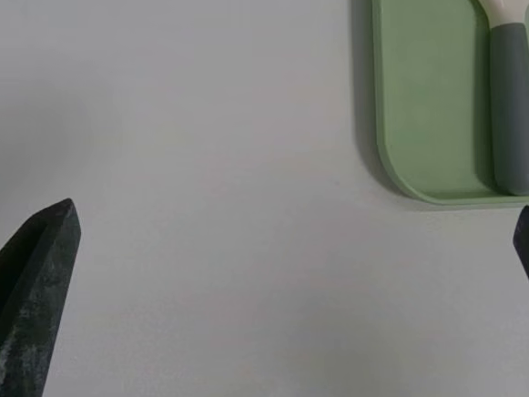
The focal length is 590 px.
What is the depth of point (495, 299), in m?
0.311
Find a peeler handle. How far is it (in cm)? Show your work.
Position in the image: (513, 83)
Edge pixels: (507, 24), (519, 194)
Size in pixels = √((519 − 507)² + (194 − 24)²) = 170 px
True size ≈ 8.5 cm
Distance = focal length × true size / size in pixels = 590 × 8.5 / 170 = 29.5 cm
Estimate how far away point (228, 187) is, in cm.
26.5
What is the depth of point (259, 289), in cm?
27.1
